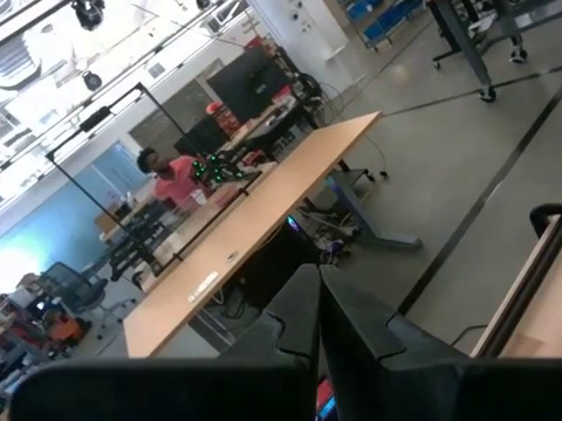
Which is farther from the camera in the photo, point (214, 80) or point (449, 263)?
point (214, 80)

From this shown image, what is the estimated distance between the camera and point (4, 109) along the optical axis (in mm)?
3939

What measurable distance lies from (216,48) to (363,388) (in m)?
5.274

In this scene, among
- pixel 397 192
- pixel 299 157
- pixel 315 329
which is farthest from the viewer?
pixel 397 192

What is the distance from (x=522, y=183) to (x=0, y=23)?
3.029m

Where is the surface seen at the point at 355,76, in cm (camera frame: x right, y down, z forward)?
(115.4, -207.5, 586.8)

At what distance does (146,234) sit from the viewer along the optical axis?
9.492 ft

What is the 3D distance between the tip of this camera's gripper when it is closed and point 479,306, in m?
1.906

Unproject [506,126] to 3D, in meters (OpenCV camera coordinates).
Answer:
(1.594, -0.592, 2.651)

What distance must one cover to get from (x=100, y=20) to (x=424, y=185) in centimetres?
357.4

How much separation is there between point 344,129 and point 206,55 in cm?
318.8

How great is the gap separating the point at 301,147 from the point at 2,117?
338.8 cm

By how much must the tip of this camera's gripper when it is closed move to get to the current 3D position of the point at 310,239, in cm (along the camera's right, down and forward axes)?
(21.3, 19.5, 273.1)

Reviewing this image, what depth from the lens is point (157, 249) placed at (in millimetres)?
2837

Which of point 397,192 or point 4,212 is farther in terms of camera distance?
point 4,212

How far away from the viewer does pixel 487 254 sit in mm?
1929

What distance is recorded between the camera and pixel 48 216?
447.5 centimetres

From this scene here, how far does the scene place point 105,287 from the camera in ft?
15.833

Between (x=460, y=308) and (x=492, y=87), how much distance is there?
2.059 meters

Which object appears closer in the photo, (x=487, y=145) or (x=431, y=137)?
(x=487, y=145)

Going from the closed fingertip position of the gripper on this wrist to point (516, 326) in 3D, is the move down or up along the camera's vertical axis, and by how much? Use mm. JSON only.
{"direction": "down", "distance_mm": 168}

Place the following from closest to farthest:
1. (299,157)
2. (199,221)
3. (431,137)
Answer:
(299,157) → (199,221) → (431,137)

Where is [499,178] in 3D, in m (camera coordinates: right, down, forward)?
(1.344, -0.198, 2.308)

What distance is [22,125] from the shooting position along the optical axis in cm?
405.4

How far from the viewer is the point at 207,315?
2270mm

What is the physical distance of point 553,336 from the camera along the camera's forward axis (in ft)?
1.816

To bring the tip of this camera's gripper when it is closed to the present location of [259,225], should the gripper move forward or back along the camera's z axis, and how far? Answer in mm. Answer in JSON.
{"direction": "forward", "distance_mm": 1859}
